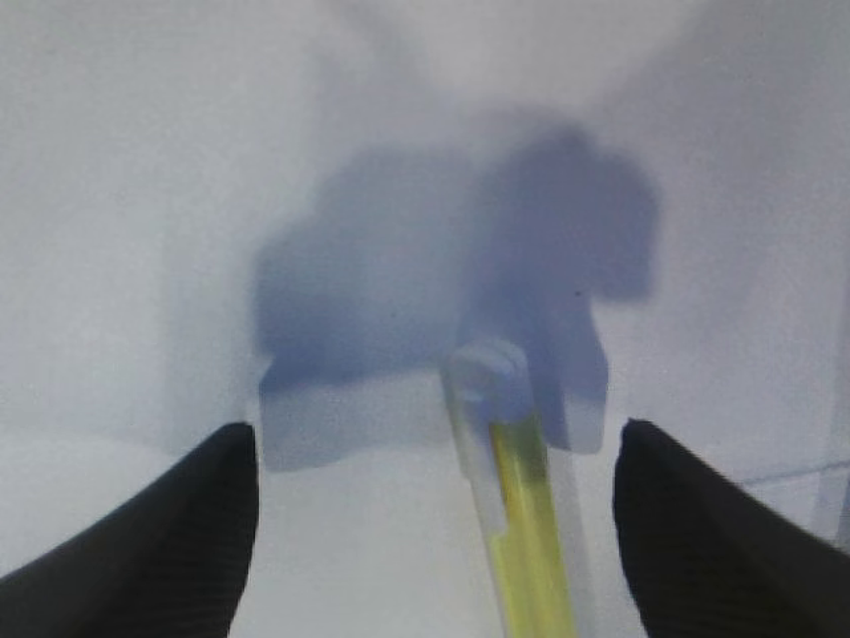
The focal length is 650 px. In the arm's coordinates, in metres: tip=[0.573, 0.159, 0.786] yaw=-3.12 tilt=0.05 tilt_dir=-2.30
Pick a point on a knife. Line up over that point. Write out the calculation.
Knife: pixel (521, 520)
Spot straight below the gripper: (435, 441)
Error right in the image ≈ 0.016 m
Error up in the image ≈ -0.010 m
Image right, in the arm's axes = (cos(yaw), sin(yaw)) = (cos(-3.12), sin(-3.12)) = (-1.000, -0.022)
Image up, in the arm's axes = (-sin(yaw), cos(yaw)) = (0.022, -1.000)
Move = error right × image right + error up × image up = 0.016 × (-1.000, -0.022) + (-0.010) × (0.022, -1.000) = (-0.016, 0.010) m
Target = tip + move = (0.573, 0.159) + (-0.016, 0.010) = (0.557, 0.169) m
Distance to move = √((-0.016)² + 0.010²) = 0.019 m
Lined up already (within 0.02 m)? 0.019 < 0.02, so yes
